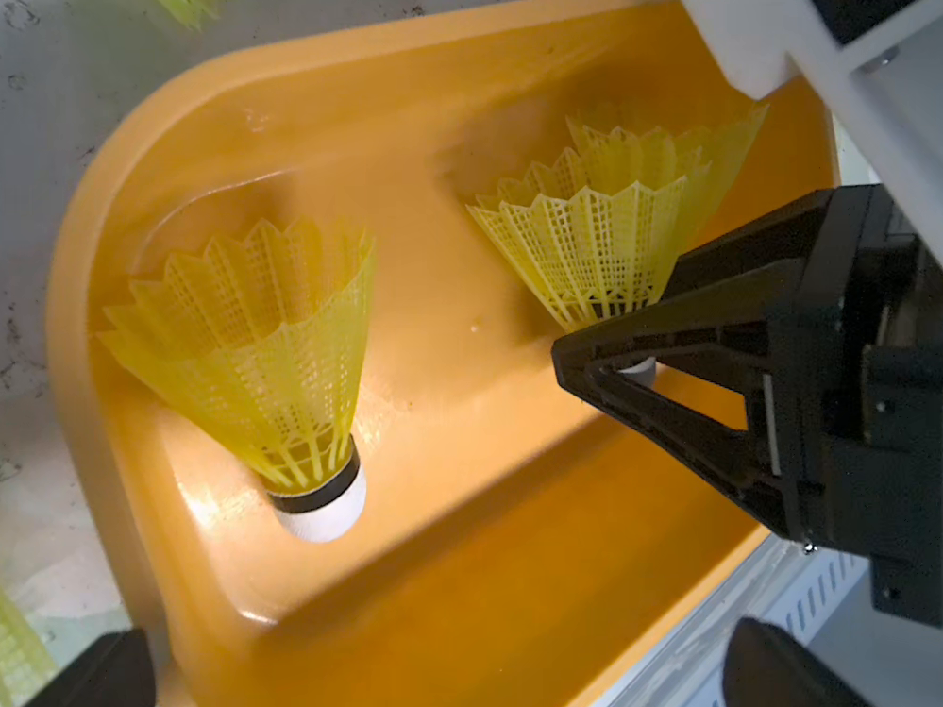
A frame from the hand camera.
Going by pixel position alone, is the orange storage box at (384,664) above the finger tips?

No.

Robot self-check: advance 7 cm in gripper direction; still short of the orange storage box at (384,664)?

No.

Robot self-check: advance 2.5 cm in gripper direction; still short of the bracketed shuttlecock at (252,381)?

Yes.

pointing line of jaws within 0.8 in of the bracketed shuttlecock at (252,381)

No.

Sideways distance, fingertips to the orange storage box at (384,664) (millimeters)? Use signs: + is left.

15

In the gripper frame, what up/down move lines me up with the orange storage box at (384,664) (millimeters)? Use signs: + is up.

-86

